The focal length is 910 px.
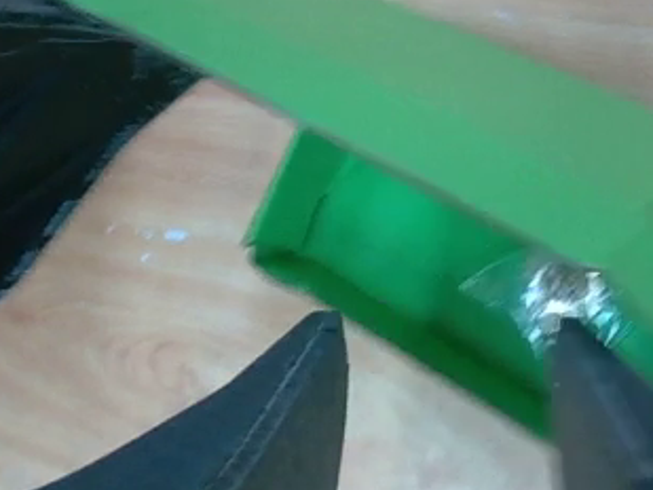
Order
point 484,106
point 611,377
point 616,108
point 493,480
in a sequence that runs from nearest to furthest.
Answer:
point 611,377
point 484,106
point 616,108
point 493,480

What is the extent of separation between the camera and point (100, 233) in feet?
1.066

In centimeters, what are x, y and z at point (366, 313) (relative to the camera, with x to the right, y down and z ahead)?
(1.2, 2.0, 26.3)

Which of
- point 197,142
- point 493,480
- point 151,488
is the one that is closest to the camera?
point 151,488

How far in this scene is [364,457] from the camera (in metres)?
0.269

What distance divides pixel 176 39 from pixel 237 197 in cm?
13.0

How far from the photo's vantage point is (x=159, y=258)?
312 mm

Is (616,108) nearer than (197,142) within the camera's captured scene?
Yes

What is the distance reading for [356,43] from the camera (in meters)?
0.194

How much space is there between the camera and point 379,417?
26.8cm

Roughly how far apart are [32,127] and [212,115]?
0.411ft

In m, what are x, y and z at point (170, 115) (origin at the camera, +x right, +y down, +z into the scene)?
(-0.052, -0.044, 0.316)

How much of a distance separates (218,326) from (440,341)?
0.077 m

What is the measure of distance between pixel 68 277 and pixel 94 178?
0.448 feet

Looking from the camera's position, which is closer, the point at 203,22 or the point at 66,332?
the point at 203,22

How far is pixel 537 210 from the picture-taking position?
0.138 metres

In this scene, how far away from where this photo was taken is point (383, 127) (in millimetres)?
152

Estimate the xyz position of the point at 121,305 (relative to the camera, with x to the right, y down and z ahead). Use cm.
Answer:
(-6.7, 2.0, 31.7)

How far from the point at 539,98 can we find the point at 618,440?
0.395ft

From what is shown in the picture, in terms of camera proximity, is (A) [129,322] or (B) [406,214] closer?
(B) [406,214]

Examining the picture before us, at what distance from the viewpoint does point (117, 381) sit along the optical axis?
1.031ft

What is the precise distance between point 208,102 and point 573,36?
12.4 centimetres

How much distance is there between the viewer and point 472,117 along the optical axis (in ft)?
0.535
